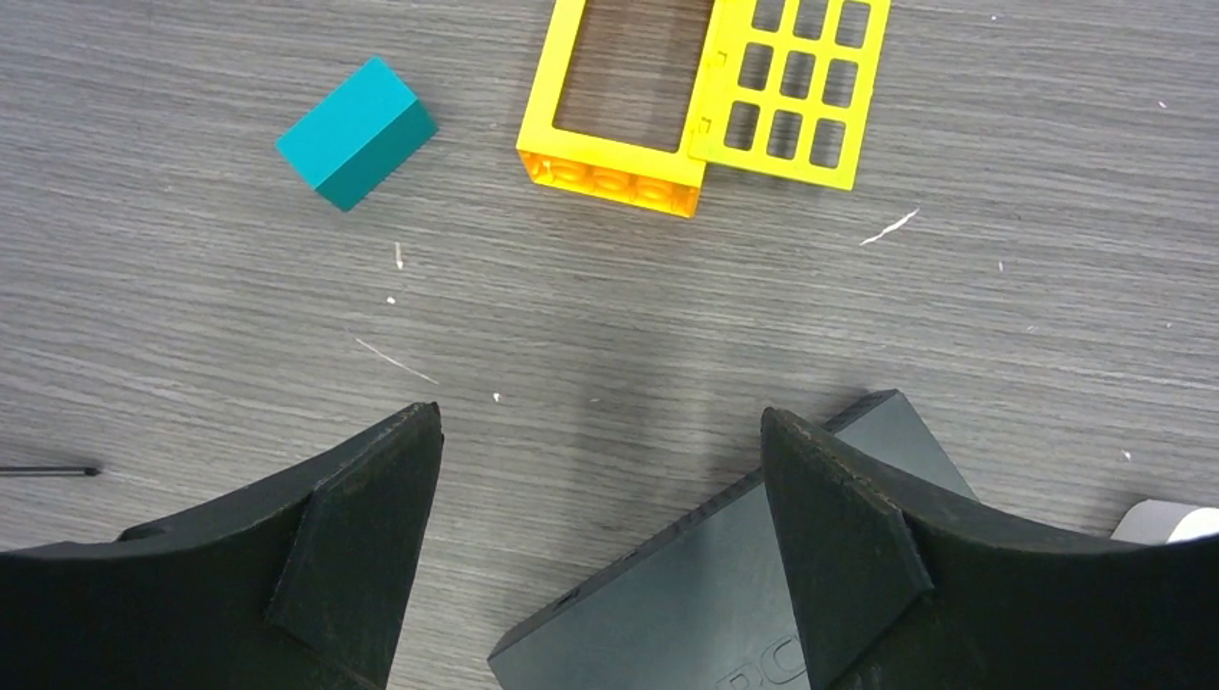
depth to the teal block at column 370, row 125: 22.0 cm
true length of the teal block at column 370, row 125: 4.9 cm
